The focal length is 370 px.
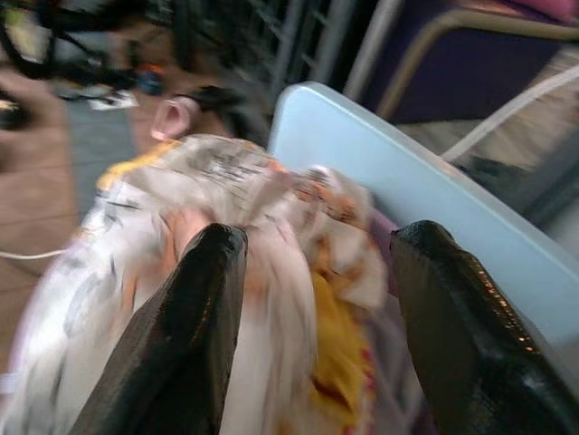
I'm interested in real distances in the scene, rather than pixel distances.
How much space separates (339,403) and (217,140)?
0.205 meters

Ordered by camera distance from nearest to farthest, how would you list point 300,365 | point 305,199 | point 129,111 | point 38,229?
point 300,365 → point 305,199 → point 38,229 → point 129,111

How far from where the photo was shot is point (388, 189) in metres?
0.363

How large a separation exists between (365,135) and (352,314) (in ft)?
0.624

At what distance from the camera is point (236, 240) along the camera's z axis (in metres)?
0.093

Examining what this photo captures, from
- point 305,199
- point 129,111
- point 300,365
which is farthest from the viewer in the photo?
point 129,111

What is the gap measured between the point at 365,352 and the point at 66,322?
169 millimetres

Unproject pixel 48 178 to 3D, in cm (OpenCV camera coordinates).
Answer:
(-65.4, -9.2, 96.9)

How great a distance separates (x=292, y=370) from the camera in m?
0.175

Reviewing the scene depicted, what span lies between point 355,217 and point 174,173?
0.464 ft

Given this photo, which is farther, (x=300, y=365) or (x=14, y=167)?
(x=14, y=167)

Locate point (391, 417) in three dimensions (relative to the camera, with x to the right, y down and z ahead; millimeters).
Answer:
(69, 140, 247)

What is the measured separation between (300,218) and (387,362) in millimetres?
136

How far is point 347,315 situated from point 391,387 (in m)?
0.075

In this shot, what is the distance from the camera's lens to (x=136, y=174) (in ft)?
0.786

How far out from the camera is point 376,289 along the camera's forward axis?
262mm

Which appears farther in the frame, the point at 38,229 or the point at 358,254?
the point at 38,229

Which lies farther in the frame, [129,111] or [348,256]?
[129,111]

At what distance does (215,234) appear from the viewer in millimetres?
89

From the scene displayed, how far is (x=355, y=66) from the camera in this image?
112.1cm

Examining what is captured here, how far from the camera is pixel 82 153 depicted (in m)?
1.040

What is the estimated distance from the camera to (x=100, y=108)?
1164mm

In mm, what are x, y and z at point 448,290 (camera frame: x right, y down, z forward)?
(30, 15, 70)
